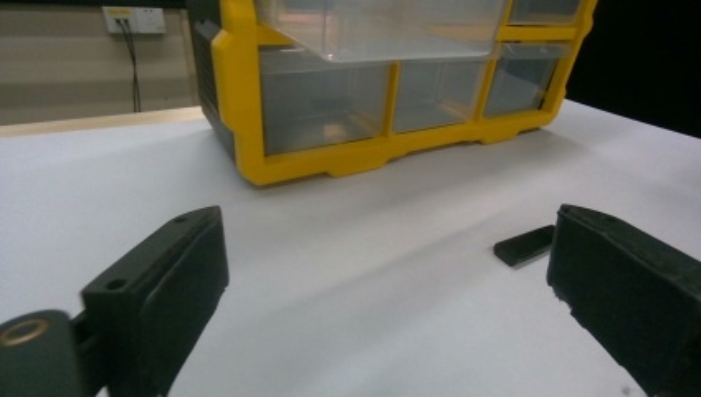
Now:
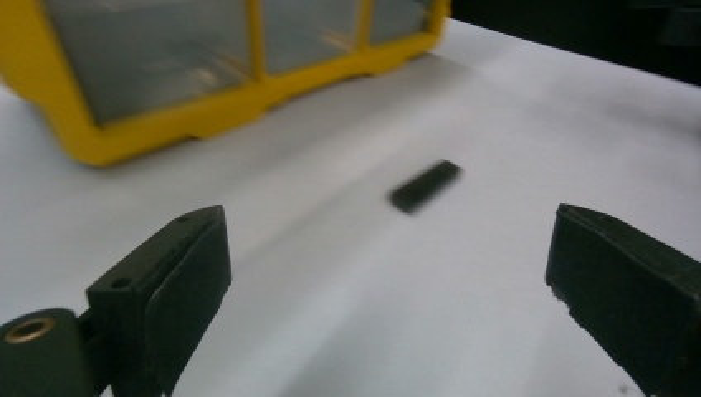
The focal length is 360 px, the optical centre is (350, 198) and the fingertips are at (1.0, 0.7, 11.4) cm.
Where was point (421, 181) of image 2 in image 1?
[526, 240]
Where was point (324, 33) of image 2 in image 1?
[444, 103]
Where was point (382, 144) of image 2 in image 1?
[491, 203]
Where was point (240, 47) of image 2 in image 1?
[375, 107]
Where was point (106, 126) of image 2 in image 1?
[269, 157]
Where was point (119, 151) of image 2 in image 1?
[275, 177]
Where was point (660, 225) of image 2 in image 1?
out of view
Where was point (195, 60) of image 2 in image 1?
[336, 116]
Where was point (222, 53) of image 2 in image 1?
[358, 112]
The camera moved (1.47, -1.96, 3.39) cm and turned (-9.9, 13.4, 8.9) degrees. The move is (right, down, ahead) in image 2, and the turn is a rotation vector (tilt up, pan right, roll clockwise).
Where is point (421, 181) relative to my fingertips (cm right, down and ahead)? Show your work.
Same point in image 1: (526, 240)
Lens distortion: small
Without the rotation = (526, 240) rotated by (9.9, -13.4, -8.9) degrees = (430, 157)
Parallax in y = 157 - 181 = -24 px
Pixels from centre = 157 - 198 = -41 px
Depth = (focal length * move down - pixels from centre * move ahead) / parallax = (360 * (-1.96) - (-41) * 3.39) / (-24) = (-705.6 - (-138.99)) / (-24) = -566.61 / (-24) = 23.6 cm
Right of the camera = (x - centre x) * depth / focal length = (421 - 350) * 23.6 / 360 = 4.7 cm
Down from the camera = (y - centre y) * depth / focal length = (181 - 198) * 23.6 / 360 = -1.1 cm
Offset = (right, down, depth) - fingertips = (4.7, -1.1, 23.6) - (1.0, 0.7, 11.4) = (3.7, -1.8, 12.2) cm
Would closing now pinch that exact spot? no
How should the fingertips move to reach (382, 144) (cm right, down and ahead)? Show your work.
Same point in image 1: (491, 203)
Lens distortion: small
Without the rotation = (491, 203) rotated by (9.9, -13.4, -8.9) degrees = (397, 127)
Parallax in y = 127 - 144 = -17 px
Pixels from centre = 127 - 198 = -71 px
Depth = (focal length * move down - pixels from centre * move ahead) / parallax = (360 * (-1.96) - (-71) * 3.39) / (-17) = (-705.6 - (-240.69)) / (-17) = -464.91 / (-17) = 27.3 cm
Right of the camera = (x - centre x) * depth / focal length = (382 - 350) * 27.3 / 360 = 2.4 cm
Down from the camera = (y - centre y) * depth / focal length = (144 - 198) * 27.3 / 360 = -4.1 cm
Offset = (right, down, depth) - fingertips = (2.4, -4.1, 27.3) - (1.0, 0.7, 11.4) = (1.4, -4.8, 15.9) cm
Would closing now pinch that exact spot? no
